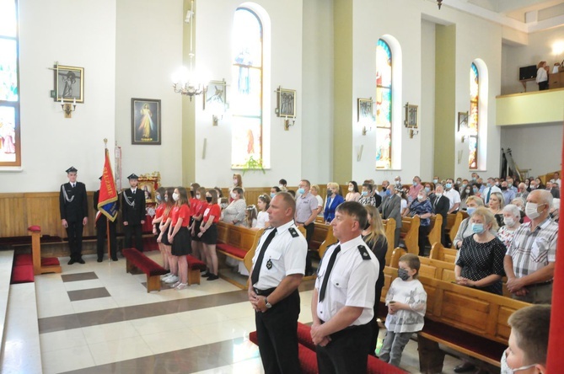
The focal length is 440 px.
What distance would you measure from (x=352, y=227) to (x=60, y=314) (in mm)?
4855

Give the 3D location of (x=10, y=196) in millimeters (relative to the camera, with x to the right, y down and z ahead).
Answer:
(-5538, 198, 8992)

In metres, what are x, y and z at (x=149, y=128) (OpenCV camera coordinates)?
(-3.35, -1.48, 11.17)

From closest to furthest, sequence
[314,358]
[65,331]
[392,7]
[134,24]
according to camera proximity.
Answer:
[314,358] < [65,331] < [134,24] < [392,7]

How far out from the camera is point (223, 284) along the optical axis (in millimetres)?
7441

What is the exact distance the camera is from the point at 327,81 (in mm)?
14180

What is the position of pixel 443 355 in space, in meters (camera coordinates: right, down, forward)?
(1.54, 1.60, 4.18)

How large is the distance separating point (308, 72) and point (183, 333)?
403 inches

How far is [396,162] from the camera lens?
1532 centimetres

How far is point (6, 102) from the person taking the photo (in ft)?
30.3

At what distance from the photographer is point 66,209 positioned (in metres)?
8.88

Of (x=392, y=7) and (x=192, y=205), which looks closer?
(x=192, y=205)

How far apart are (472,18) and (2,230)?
17028 millimetres

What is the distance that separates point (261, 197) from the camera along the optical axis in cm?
683

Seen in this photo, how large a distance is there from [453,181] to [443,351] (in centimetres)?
1323

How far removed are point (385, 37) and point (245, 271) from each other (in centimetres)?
1037

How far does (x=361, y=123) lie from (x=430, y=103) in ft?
15.6

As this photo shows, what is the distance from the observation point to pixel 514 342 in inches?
50.5

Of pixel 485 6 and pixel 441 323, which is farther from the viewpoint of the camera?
pixel 485 6

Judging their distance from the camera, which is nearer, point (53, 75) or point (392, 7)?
point (53, 75)

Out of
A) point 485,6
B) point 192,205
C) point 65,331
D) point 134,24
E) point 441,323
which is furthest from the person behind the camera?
point 485,6

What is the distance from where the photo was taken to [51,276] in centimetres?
777

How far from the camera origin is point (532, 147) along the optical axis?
19000mm
